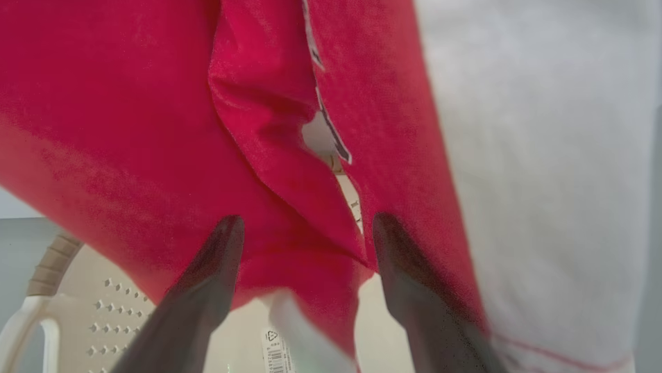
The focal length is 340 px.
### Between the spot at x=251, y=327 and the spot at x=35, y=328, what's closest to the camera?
The spot at x=35, y=328

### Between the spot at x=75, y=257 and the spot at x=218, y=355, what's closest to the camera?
The spot at x=75, y=257

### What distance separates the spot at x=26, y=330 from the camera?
154 mm

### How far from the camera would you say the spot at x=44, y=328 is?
171 mm

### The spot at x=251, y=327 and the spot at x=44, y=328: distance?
147 mm

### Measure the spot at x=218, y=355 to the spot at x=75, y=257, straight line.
142 mm

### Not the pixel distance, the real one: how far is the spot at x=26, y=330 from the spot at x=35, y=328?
9 mm

